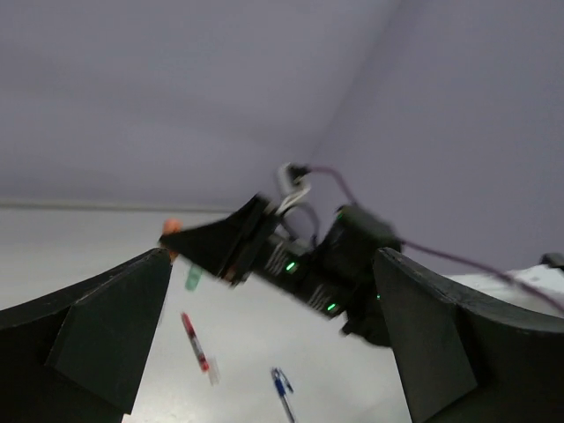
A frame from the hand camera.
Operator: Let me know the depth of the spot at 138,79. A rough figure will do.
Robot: About 0.66 metres.
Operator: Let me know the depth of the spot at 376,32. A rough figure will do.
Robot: About 0.95 metres.
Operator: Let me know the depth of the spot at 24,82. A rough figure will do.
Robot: About 0.56 metres.
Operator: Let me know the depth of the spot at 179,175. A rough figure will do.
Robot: About 0.87 metres.
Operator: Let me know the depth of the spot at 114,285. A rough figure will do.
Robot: About 0.10 metres.
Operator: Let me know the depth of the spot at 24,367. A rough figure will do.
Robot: About 0.07 metres.
